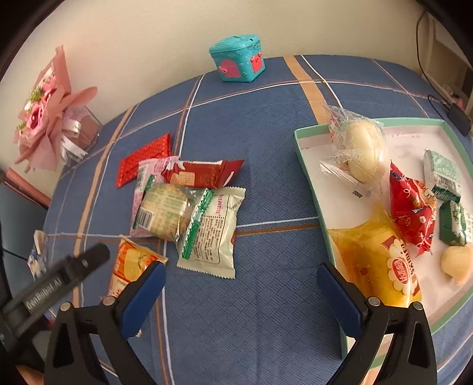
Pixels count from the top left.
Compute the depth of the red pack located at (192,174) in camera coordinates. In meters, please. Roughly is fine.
Roughly 0.17 meters
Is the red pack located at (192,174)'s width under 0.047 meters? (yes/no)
Yes
